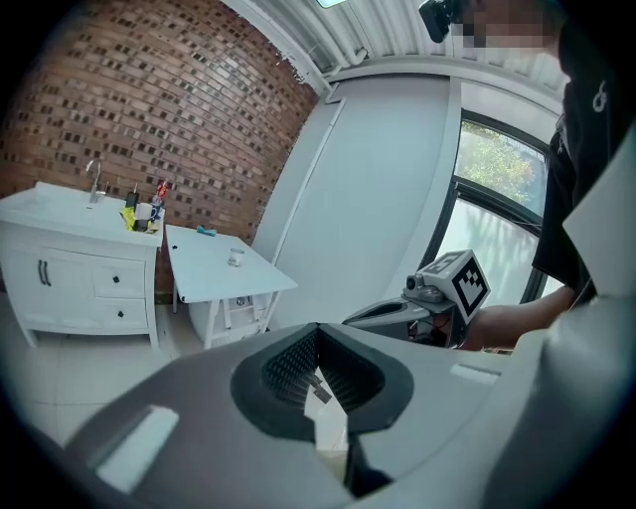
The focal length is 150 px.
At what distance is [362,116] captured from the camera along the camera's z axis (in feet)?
3.27

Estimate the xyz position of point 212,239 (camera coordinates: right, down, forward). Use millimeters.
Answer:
(-753, -90, 931)

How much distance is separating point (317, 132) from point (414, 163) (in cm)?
94.9

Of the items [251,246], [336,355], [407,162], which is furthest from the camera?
[251,246]

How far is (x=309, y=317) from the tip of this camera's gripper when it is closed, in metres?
1.05

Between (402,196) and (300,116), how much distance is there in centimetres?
134.7

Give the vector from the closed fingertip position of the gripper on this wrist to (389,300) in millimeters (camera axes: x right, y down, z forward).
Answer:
(96, 19, 95)

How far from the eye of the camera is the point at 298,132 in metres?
1.33

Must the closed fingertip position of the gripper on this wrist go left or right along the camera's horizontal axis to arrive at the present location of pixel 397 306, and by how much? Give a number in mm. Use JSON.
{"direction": "right", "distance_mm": 97}

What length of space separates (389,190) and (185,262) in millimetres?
1160

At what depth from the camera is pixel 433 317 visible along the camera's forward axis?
13.2 centimetres

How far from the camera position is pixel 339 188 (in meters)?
1.04

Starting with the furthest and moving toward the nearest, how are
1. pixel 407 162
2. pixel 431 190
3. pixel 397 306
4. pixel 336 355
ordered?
1. pixel 407 162
2. pixel 431 190
3. pixel 397 306
4. pixel 336 355

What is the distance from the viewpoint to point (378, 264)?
85.9cm

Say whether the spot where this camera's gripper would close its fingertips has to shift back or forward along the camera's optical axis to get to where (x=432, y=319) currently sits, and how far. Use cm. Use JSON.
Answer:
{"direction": "forward", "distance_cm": 2.3}

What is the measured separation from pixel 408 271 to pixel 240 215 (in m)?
1.38

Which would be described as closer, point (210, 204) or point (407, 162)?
point (407, 162)

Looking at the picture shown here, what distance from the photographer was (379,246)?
0.87 m

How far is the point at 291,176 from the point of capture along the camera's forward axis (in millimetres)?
1308

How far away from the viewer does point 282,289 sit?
755 mm

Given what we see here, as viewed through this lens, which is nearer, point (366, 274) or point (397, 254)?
point (397, 254)

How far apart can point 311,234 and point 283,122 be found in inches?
44.66

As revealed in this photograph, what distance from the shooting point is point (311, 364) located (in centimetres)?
9.1

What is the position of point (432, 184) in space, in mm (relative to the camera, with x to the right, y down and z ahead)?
(632, -375, 678)

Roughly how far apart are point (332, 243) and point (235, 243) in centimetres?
75.1

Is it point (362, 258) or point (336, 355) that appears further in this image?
point (362, 258)

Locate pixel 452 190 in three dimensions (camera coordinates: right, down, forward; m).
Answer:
(0.944, -0.435, 0.811)
